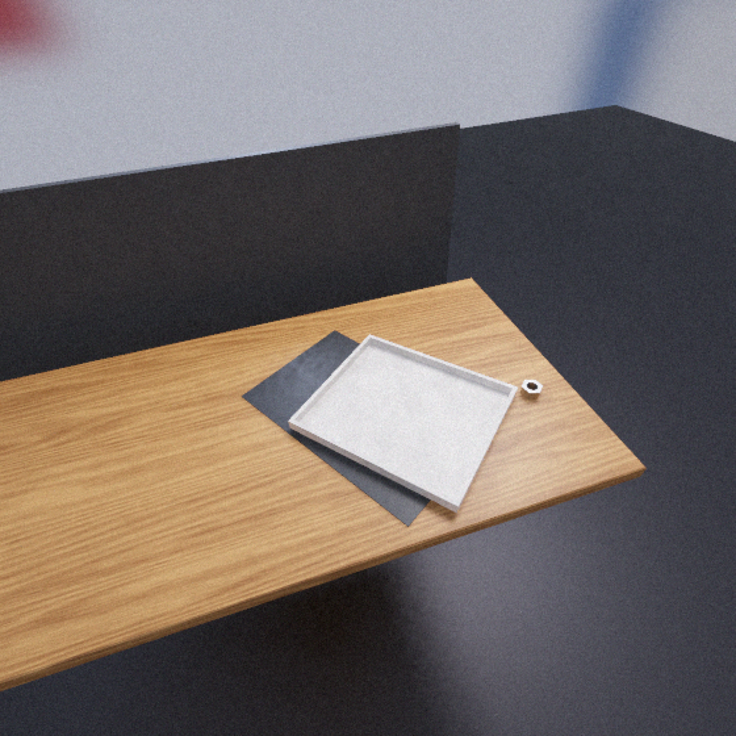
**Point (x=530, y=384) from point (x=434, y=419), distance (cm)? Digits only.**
19.6

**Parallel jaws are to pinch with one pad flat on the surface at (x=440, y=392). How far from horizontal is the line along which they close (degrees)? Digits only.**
90

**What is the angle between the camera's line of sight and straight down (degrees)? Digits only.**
46

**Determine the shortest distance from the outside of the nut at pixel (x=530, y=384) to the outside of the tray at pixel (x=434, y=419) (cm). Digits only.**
1.1

